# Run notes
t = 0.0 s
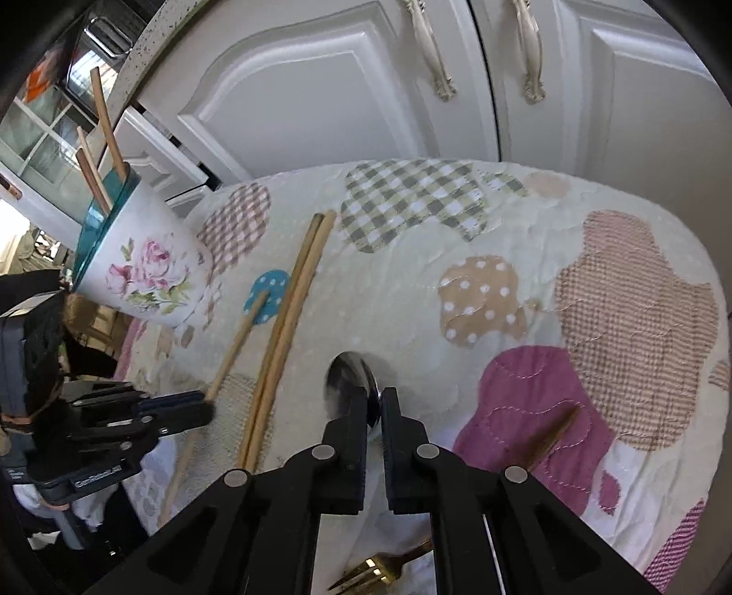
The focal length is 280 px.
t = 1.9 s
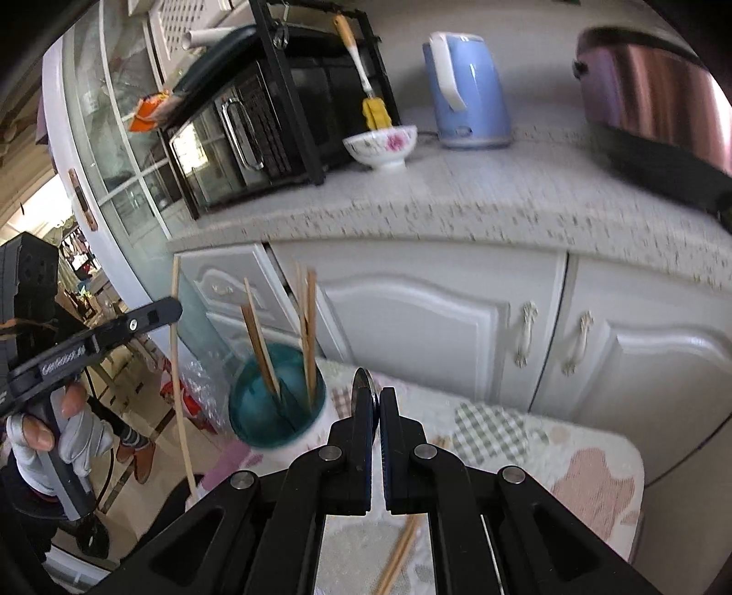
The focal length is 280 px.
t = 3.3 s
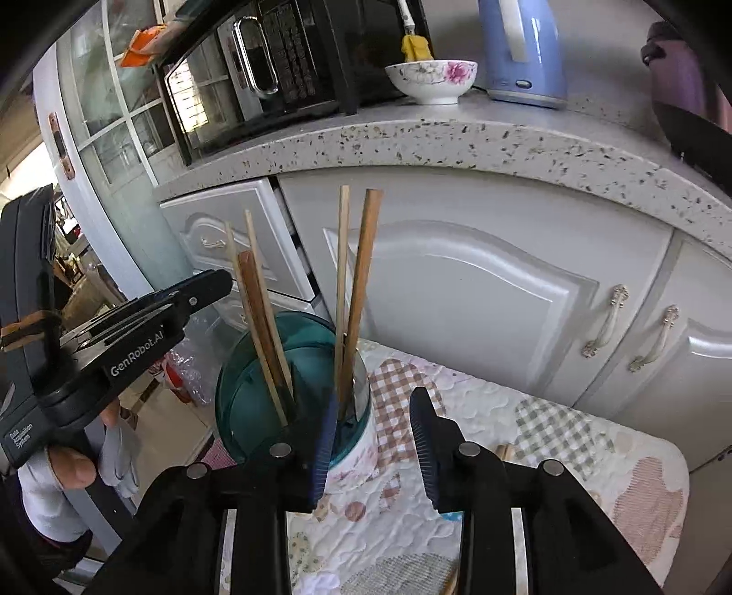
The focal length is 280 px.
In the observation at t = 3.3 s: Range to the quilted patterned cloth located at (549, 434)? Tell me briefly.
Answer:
Close to 23.4 centimetres.
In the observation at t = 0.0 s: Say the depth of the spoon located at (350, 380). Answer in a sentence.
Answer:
I'd estimate 12.8 centimetres.
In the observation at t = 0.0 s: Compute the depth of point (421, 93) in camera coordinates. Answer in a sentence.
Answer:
That's 17.8 centimetres.
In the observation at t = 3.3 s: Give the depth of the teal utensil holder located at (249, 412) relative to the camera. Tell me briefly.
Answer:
21.4 centimetres.
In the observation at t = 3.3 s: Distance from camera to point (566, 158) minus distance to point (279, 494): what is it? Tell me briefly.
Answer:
Roughly 7.0 centimetres.
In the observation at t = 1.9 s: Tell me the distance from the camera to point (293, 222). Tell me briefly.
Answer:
Maybe 35.3 centimetres.
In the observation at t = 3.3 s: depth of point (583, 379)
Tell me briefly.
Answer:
Roughly 28.7 centimetres.
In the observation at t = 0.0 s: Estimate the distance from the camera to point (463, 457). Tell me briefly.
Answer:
10.9 centimetres from the camera.
